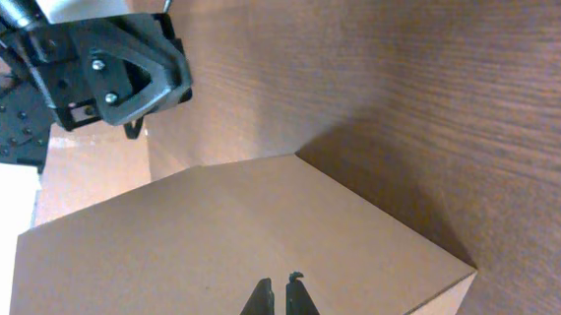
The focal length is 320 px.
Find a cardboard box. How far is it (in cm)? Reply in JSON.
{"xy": [141, 270], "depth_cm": 16.0}
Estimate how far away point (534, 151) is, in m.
0.16
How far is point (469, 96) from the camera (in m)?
0.18
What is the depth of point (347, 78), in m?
0.25
